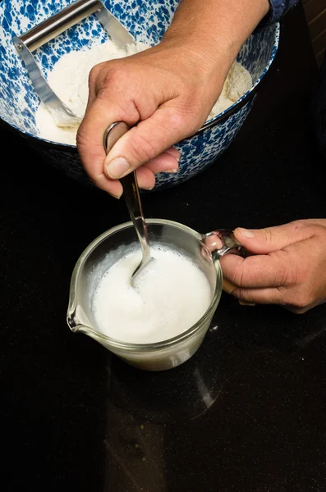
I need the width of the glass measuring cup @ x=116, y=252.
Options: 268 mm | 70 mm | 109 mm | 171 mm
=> 109 mm
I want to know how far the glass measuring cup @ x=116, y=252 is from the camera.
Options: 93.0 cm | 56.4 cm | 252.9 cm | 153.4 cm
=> 56.4 cm
